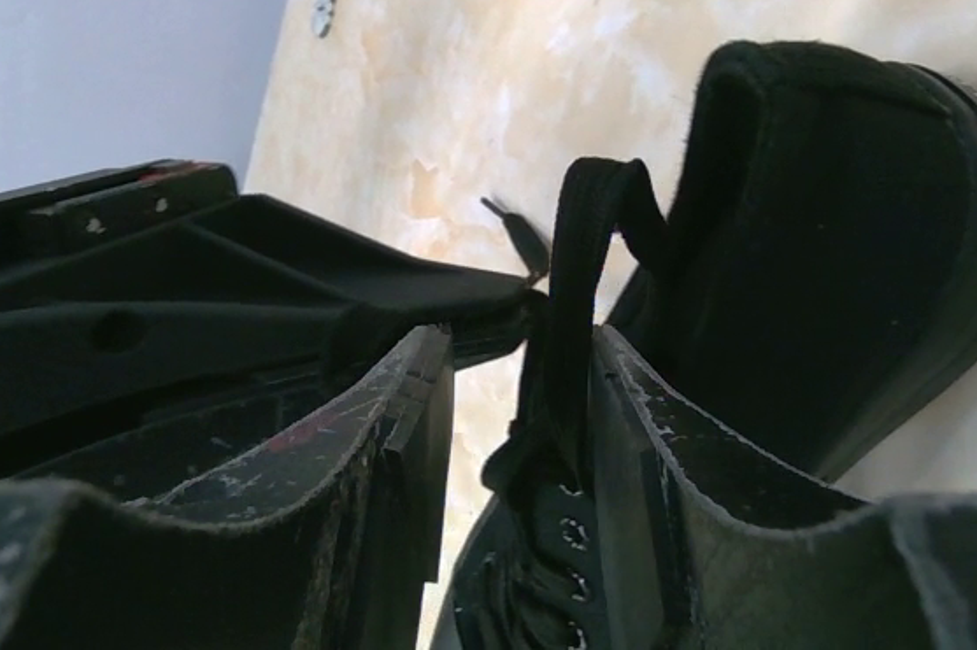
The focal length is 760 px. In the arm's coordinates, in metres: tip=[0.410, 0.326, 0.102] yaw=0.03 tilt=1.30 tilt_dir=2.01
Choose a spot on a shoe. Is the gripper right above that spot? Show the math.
Shoe: pixel (842, 260)
Where the gripper would land: (782, 353)
Offset right in the picture ≈ 0.052 m
Offset up in the picture ≈ 0.011 m
Picture right, in the arm's axes = (cos(yaw), sin(yaw)) = (cos(0.03), sin(0.03)) = (1.000, 0.030)
Picture up, in the arm's axes = (-sin(yaw), cos(yaw)) = (-0.030, 1.000)
Move = offset right × picture right + offset up × picture up = 0.052 × (1.000, 0.030) + 0.011 × (-0.030, 1.000) = (0.052, 0.013) m
Goal = tip + move = (0.410, 0.326) + (0.052, 0.013) = (0.462, 0.339) m
Distance to move = √(0.052² + 0.013²) = 0.054 m
Lined up (within 0.02 m)? 0.054 ≥ 0.02, so no
